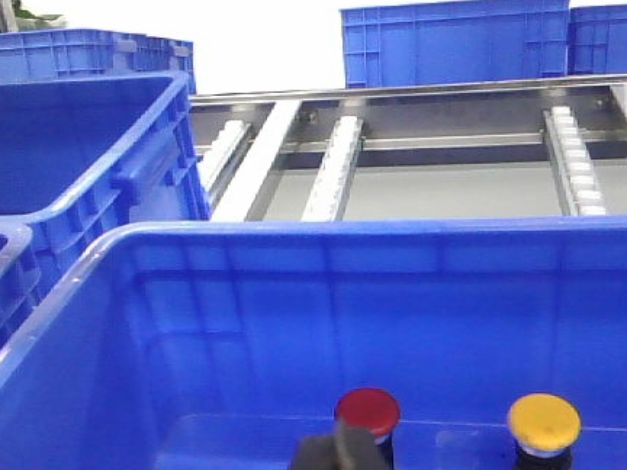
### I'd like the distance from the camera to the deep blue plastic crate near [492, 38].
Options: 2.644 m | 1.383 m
1.383 m

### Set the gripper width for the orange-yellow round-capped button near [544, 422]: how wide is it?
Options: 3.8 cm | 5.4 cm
3.8 cm

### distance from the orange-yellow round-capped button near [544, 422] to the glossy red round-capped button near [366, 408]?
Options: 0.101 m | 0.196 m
0.101 m

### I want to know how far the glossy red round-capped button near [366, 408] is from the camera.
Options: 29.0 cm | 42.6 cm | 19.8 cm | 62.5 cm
42.6 cm

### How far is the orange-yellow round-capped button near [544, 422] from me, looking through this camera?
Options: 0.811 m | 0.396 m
0.396 m

